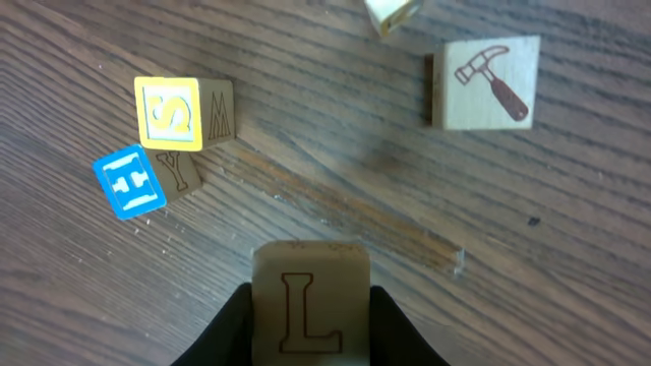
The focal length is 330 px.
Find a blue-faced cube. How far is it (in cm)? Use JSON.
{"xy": [145, 177], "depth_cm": 14.9}
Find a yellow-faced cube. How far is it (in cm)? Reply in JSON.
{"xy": [184, 105], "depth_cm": 13.6}
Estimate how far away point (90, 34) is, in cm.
17.0
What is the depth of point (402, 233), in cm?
16.2
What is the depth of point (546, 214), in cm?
14.6
